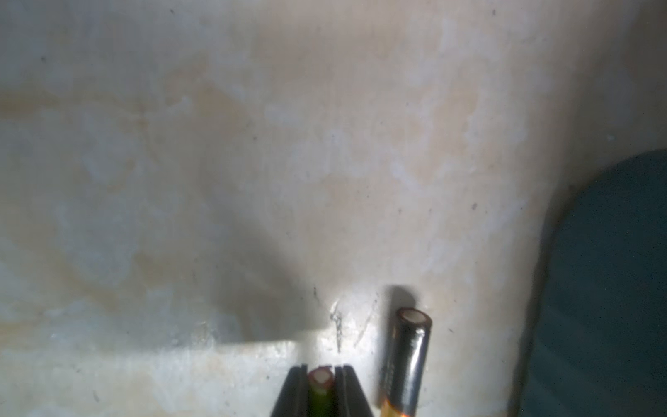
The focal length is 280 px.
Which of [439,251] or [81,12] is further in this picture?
[439,251]

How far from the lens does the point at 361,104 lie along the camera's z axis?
98 mm

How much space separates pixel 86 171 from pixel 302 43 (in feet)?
0.257

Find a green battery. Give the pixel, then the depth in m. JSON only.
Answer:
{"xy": [320, 401], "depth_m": 0.076}

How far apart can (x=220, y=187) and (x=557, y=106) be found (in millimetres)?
129

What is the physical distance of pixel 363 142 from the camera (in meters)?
0.100

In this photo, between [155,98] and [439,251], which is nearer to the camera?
[155,98]

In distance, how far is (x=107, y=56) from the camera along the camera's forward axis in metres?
0.083

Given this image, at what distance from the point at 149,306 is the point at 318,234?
0.212ft

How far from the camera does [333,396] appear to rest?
7.8cm

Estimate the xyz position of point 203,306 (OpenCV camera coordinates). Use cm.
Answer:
(-4.8, 3.4, 10.0)

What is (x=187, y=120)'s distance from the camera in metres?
0.090

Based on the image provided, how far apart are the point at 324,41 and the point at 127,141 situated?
2.74 inches

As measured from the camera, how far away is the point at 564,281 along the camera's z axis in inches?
4.22

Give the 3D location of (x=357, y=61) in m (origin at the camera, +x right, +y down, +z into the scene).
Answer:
(0.008, -0.046, 0.096)

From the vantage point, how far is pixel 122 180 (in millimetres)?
89

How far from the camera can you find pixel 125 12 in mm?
83
